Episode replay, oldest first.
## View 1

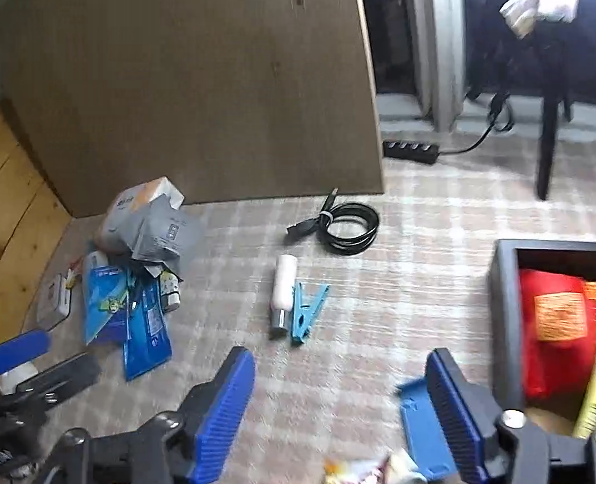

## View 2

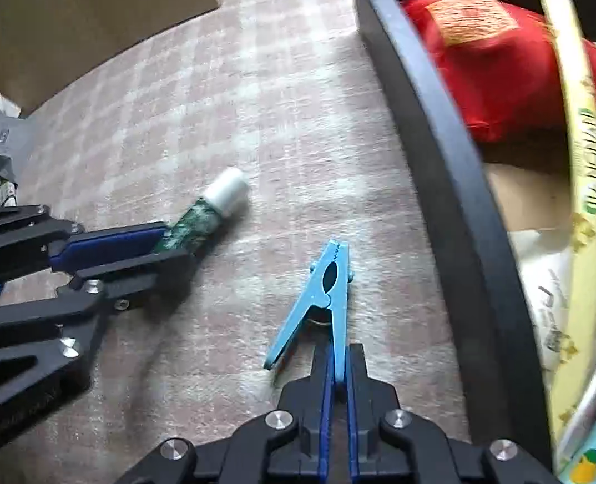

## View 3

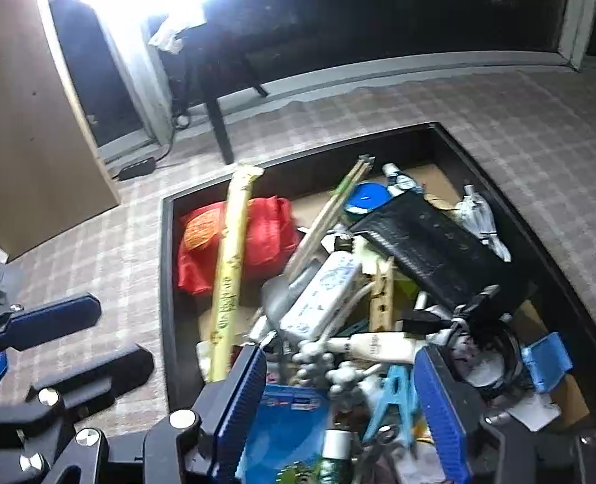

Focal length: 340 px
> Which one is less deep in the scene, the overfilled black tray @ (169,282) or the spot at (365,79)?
The overfilled black tray @ (169,282)
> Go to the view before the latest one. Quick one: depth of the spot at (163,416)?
Roughly 133 millimetres
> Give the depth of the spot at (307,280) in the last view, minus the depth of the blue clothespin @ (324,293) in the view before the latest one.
158 millimetres
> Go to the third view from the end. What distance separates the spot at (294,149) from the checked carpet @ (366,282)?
Roughly 151 millimetres
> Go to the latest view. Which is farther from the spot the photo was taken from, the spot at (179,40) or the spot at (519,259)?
The spot at (179,40)
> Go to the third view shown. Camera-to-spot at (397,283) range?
Roughly 238 millimetres
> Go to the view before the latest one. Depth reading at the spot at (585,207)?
Roughly 82 millimetres
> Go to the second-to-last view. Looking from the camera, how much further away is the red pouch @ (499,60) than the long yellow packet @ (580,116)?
Roughly 26 millimetres
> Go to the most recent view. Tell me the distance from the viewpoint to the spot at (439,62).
Roughly 506 millimetres
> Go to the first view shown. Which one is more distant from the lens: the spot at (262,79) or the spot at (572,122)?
The spot at (572,122)
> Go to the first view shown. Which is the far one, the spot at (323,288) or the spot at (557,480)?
The spot at (323,288)
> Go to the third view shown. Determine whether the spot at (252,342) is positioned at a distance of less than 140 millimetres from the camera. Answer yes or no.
No
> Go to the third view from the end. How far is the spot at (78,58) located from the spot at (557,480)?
Roughly 467 millimetres
